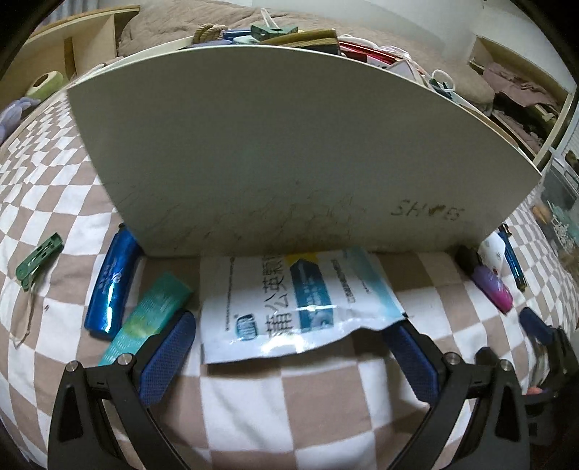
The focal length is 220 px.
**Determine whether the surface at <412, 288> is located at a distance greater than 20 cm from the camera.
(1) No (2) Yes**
1

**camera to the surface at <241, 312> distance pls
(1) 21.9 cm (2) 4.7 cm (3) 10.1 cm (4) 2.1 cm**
3

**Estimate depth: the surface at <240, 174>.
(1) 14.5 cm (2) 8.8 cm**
2

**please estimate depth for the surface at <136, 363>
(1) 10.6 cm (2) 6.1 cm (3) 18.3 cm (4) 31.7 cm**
2

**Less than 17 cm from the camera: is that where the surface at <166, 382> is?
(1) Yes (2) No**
1

